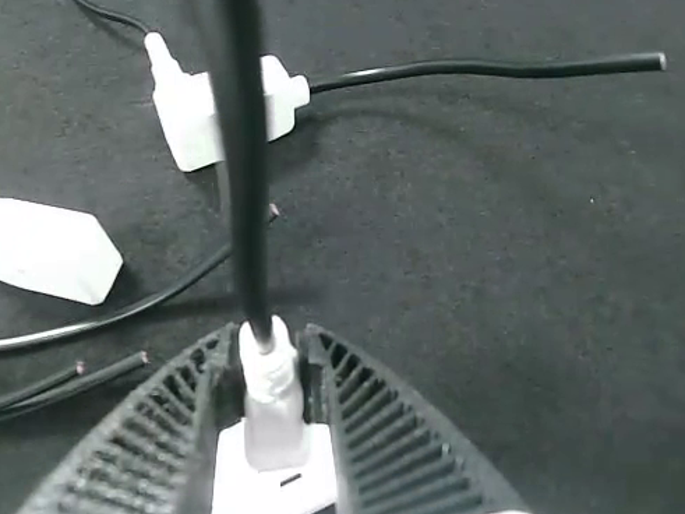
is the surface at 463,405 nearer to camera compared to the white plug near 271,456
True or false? false
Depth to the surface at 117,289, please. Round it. about 22 cm
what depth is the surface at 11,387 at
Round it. about 20 cm
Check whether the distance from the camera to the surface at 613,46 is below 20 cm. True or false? false
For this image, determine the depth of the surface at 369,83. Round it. about 26 cm
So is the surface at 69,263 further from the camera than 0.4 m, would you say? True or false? false
